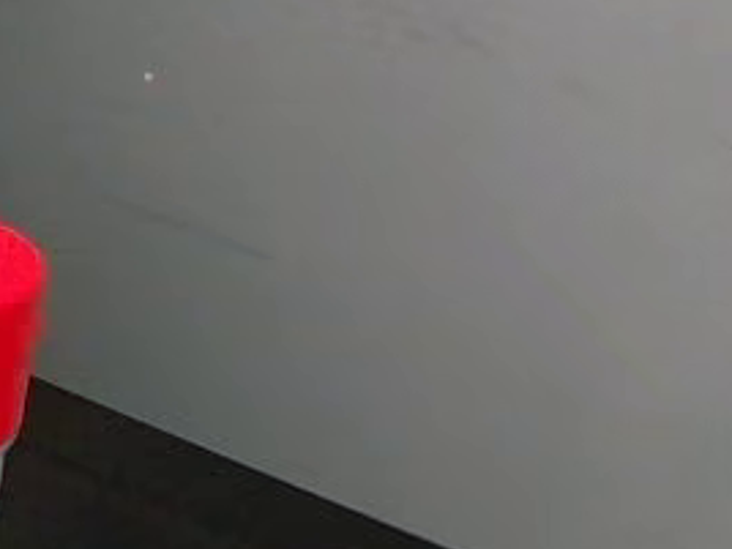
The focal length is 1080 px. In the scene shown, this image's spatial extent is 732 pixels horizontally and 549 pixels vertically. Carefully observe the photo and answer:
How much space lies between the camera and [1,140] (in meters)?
0.751

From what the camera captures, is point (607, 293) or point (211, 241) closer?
point (607, 293)

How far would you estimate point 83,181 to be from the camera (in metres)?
0.743

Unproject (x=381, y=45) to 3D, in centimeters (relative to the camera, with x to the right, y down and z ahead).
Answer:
(1.0, -14.1, 65.5)

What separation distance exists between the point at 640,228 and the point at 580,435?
5.74 inches

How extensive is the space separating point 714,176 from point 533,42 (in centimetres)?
13.4

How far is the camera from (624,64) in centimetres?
61.5

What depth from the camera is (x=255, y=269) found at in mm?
726

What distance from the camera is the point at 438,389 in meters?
0.715

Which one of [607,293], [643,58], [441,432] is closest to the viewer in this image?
[643,58]

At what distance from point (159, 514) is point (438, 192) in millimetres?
339

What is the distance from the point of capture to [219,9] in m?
0.678

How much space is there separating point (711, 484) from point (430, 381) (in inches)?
7.61

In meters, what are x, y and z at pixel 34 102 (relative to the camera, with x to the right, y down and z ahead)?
(-0.218, -0.115, 0.736)

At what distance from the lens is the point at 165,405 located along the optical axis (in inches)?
30.59

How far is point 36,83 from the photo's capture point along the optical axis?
2.398 feet

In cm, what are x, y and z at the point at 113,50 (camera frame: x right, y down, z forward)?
(-16.1, -14.5, 70.7)

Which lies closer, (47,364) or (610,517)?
(610,517)

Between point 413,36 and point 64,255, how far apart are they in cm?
29.1

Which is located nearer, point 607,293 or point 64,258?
point 607,293

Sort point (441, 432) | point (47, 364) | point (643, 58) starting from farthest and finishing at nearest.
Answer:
1. point (47, 364)
2. point (441, 432)
3. point (643, 58)

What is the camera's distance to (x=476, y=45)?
25.11 inches

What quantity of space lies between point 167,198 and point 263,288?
87 millimetres
